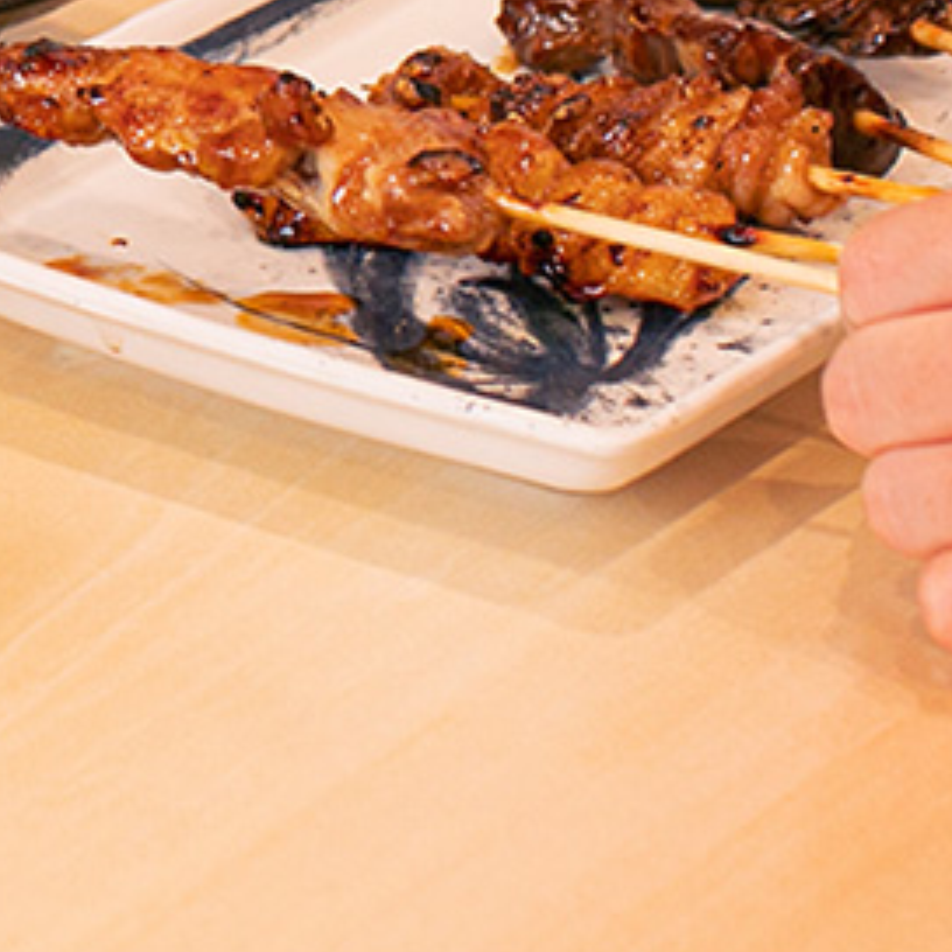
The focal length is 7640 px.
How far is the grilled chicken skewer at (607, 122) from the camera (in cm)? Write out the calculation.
Edges: (370, 95), (832, 145)
True span ≈ 7.1 cm
Span in pixels = √((832 − 370)² + (145 − 95)²) = 465 px
Distance = focal length × true span / span in pixels = 7640 × 7.1 / 465 = 116.7 cm
